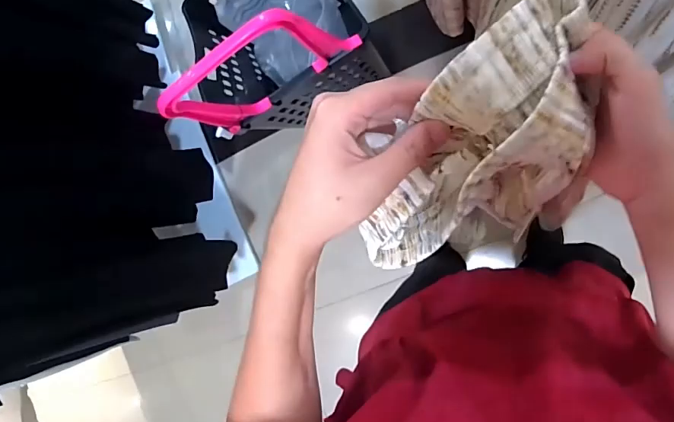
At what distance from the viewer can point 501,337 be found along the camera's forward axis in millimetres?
365

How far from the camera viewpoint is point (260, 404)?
329 mm

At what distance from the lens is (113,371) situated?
1.810 meters

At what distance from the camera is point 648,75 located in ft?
0.641

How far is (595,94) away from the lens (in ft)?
0.753

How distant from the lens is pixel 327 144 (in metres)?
0.270

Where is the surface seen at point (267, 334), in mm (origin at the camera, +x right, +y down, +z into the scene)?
(-50, 86, 318)

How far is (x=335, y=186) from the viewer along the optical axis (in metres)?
0.272

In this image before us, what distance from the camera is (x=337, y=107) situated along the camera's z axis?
266 mm

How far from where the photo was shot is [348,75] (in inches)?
41.13
